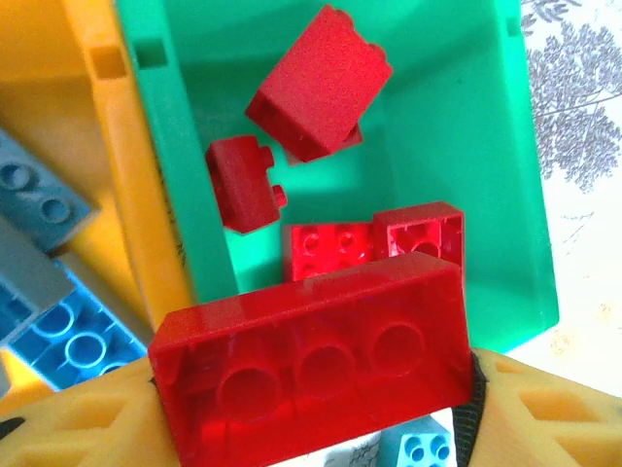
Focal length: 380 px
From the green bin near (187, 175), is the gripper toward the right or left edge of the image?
right

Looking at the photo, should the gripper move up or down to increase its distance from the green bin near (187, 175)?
down

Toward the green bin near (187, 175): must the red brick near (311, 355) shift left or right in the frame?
left

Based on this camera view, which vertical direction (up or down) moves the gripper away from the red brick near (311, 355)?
down

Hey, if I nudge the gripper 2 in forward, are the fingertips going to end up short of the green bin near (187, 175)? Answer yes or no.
No

